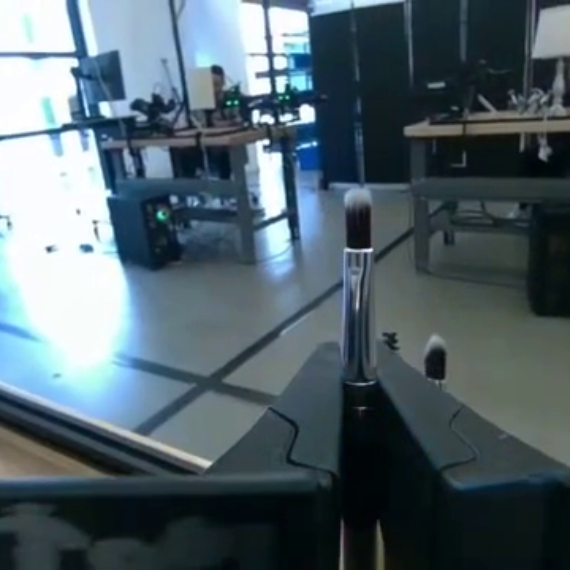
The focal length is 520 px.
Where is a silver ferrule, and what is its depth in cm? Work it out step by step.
Location: (357, 269)
Endpoints: (359, 250), (359, 383)
Size in the image = 383 - 250 = 133 px
Real size ≈ 2.5 cm
Depth = focal length × real size / size in the image = 520 × 2.5 / 133 = 9.8 cm
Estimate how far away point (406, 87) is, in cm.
462.2
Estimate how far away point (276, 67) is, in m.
5.024
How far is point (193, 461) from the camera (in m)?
0.337
